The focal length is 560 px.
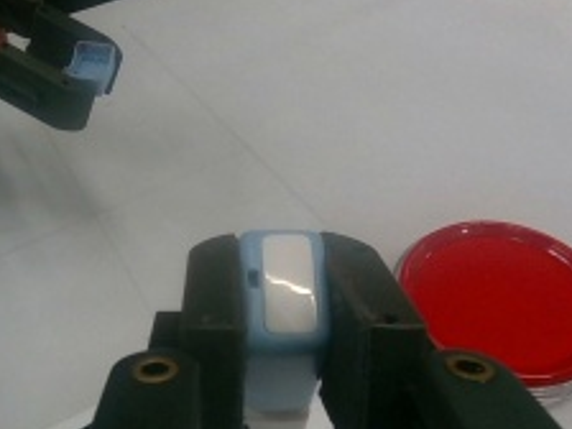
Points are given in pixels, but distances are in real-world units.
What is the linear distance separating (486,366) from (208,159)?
0.252m

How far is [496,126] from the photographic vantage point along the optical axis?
31.6 centimetres

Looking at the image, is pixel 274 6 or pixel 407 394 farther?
pixel 274 6

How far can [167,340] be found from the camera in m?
0.075

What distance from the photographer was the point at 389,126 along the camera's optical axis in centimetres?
32.1

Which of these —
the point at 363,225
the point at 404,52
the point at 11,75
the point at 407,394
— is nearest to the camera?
the point at 407,394

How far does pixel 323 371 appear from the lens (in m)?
0.089

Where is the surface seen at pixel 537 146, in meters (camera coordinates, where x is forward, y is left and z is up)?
(0.302, -0.128, 0.034)

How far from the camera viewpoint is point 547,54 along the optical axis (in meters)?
0.364

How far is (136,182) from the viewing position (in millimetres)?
297

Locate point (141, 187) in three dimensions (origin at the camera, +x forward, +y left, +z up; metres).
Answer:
(0.293, 0.078, 0.014)

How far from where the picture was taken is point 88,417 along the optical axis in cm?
19.9

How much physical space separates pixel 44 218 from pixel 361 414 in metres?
0.246

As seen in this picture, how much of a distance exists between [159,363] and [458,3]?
16.40 inches

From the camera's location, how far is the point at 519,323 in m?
0.209

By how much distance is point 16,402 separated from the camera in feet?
0.667

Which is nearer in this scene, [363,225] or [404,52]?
[363,225]

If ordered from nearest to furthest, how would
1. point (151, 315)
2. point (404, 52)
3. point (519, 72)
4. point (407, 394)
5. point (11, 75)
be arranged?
point (407, 394) → point (11, 75) → point (151, 315) → point (519, 72) → point (404, 52)

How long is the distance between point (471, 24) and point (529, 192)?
170mm

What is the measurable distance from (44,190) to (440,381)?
276mm

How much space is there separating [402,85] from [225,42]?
0.132 metres

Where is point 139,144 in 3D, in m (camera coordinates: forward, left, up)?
(0.322, 0.086, 0.041)

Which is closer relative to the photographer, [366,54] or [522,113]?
[522,113]
